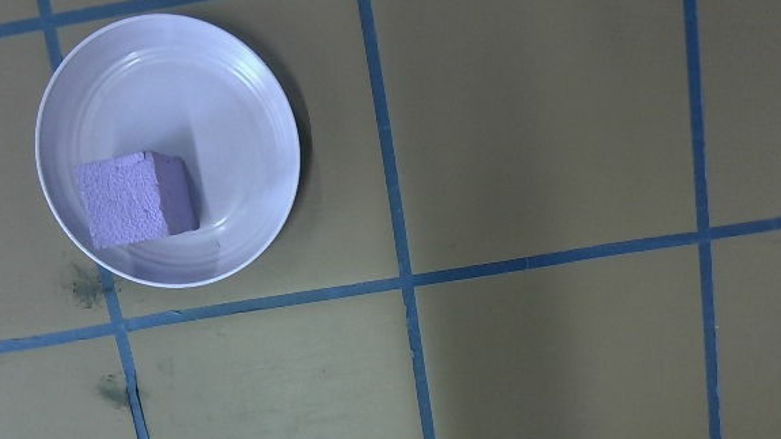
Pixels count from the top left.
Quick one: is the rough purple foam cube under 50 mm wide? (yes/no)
no
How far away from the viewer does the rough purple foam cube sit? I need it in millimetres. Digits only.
435
